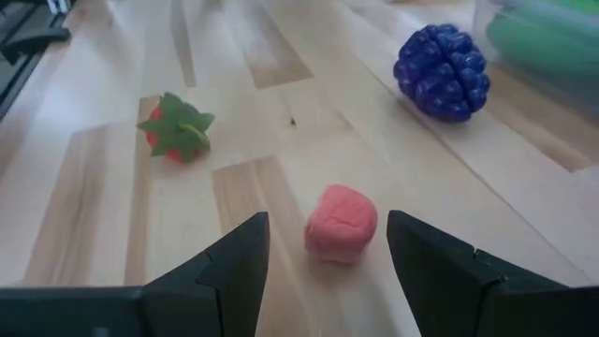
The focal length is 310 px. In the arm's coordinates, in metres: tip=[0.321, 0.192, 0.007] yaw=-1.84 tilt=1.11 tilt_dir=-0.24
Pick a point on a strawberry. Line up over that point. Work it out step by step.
Strawberry: pixel (175, 126)
Going straight down, the gripper lands at: (329, 230)
Gap right in the picture ~ -0.079 m
Gap up in the picture ~ 0.067 m
Picture right, in the arm's axes = (cos(yaw), sin(yaw)) = (cos(-1.84), sin(-1.84)) = (-0.266, -0.964)
Picture up, in the arm's axes = (-sin(yaw), cos(yaw)) = (0.964, -0.266)
Move = gap right * picture right + gap up * picture up = -0.079 * (-0.266, -0.964) + 0.067 * (0.964, -0.266) = (0.086, 0.058) m
Goal = tip + move = (0.321, 0.192) + (0.086, 0.058) = (0.407, 0.250) m
Length of the move = sqrt(0.086**2 + 0.058**2) = 0.104 m
Lined up to begin with (within 0.02 m)? 0.104 >= 0.02, so no
